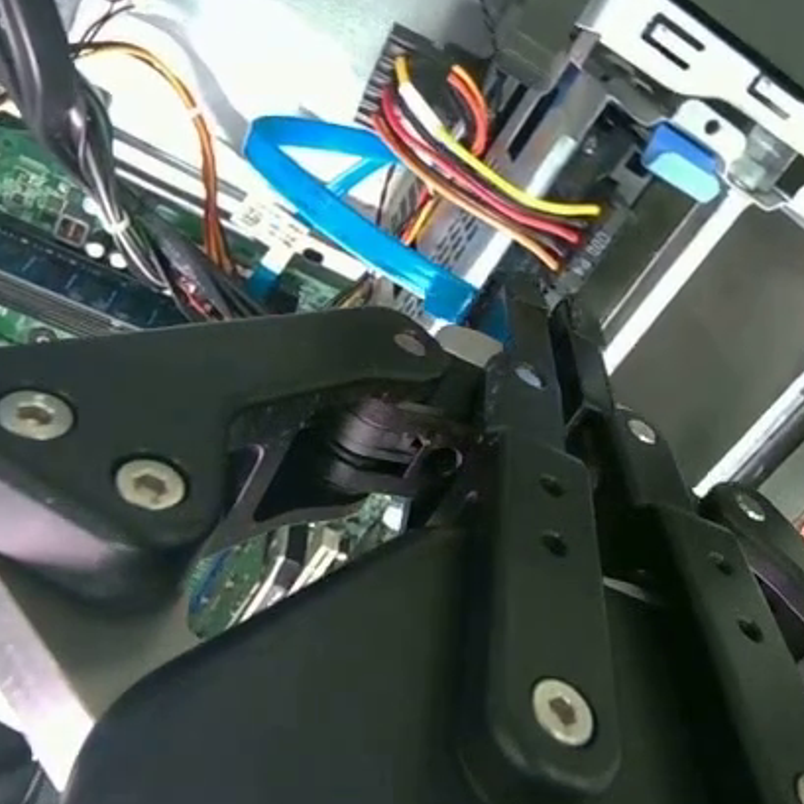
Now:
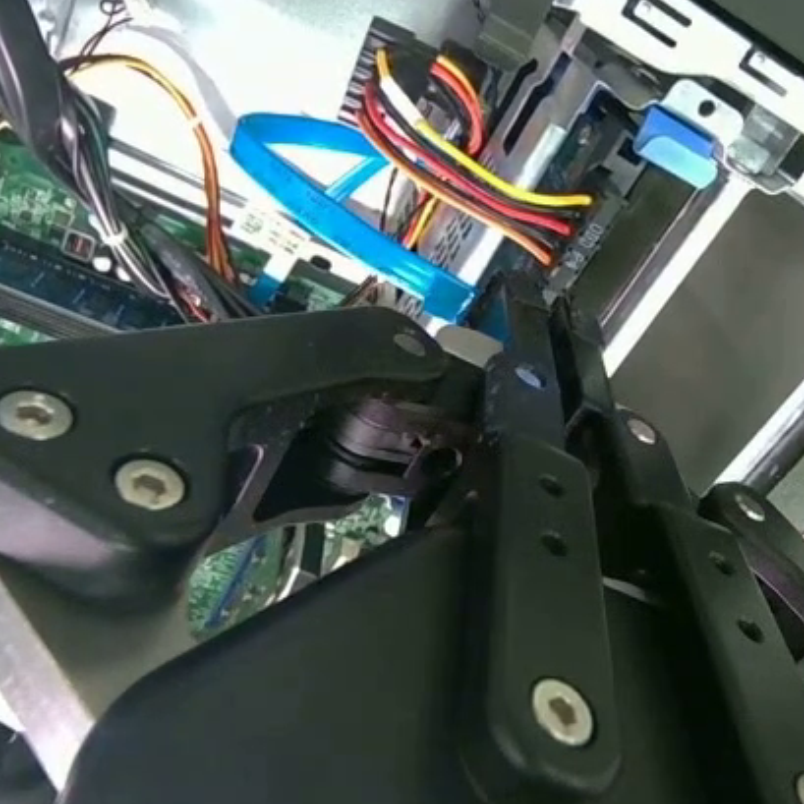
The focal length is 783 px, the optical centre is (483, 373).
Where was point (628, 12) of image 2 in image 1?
[646, 36]
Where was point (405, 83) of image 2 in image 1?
[423, 89]
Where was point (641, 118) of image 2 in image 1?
[649, 134]
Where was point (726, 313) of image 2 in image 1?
[712, 319]
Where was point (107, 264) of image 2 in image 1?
[99, 250]
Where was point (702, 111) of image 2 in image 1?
[708, 129]
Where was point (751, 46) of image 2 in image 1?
[759, 72]
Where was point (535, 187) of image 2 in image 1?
[544, 195]
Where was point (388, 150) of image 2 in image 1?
[404, 154]
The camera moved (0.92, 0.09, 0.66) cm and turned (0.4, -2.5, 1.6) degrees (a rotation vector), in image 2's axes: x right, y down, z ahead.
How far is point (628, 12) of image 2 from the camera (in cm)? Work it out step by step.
In image 1: (646, 36)
Lens distortion: small
Without the rotation = (646, 36) rotated by (-0.4, 2.5, -1.6) degrees = (672, 34)
Parallax in x = 672 - 628 = 44 px
Pixels from centre = 672 - 483 = 189 px
Depth = (focal length · move right - pixels from centre · move ahead) / parallax = (783 · 0.92 - 189 · 0.66) / 44 = (720.36 - 124.74) / 44 = 595.62 / 44 = 13.5 cm
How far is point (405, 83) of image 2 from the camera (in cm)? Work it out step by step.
In image 1: (423, 89)
Lens distortion: small
Without the rotation = (423, 89) rotated by (-0.4, 2.5, -1.6) degrees = (450, 97)
Parallax in x = 450 - 405 = 45 px
Pixels from centre = 450 - 483 = -33 px
Depth = (focal length · move right - pixels from centre · move ahead) / parallax = (783 · 0.92 - (-33) · 0.66) / 45 = (720.36 - (-21.78)) / 45 = 742.14 / 45 = 16.5 cm
